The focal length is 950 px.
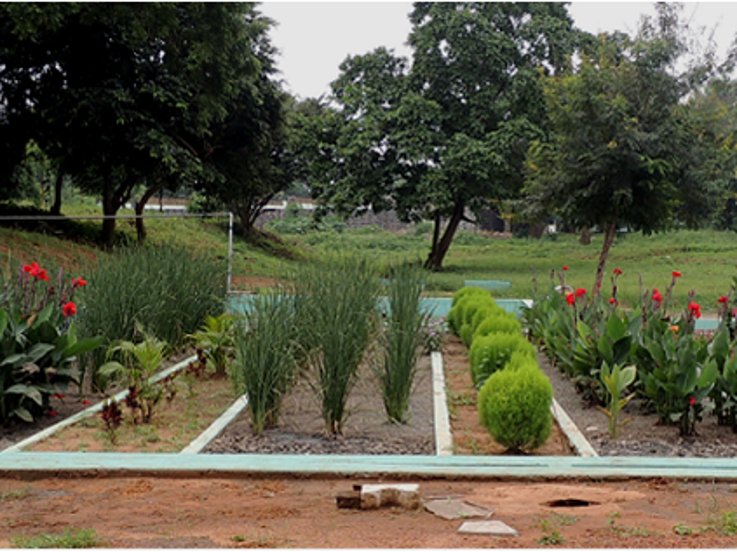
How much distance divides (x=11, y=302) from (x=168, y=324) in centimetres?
183

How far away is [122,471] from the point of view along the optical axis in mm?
3355

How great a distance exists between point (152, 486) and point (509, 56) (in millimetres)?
18173

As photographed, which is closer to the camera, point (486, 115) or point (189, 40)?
point (189, 40)

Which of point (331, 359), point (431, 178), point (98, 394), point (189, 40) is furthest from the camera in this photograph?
point (431, 178)

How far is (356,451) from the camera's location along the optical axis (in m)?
4.37

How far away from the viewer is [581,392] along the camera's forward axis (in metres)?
5.99

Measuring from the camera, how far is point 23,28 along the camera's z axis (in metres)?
13.5

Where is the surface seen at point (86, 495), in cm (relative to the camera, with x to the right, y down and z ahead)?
(-91, 71, 312)

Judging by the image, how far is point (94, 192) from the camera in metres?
25.2

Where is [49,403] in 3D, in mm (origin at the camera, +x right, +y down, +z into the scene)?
(-1688, 677, 5151)

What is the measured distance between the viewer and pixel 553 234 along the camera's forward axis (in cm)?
3555

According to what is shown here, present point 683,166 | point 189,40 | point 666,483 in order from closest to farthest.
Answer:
point 666,483, point 683,166, point 189,40

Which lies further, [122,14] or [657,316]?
[122,14]

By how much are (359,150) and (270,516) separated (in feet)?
57.9

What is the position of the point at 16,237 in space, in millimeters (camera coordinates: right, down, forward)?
(-5303, -580, 14685)

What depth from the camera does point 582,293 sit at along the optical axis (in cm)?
653

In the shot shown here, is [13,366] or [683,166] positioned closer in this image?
[13,366]

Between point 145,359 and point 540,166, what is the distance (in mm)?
10518

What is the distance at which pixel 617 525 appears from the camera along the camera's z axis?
264 centimetres

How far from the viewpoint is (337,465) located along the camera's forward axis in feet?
11.0

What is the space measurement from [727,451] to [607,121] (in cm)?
810

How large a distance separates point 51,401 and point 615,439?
10.6 ft
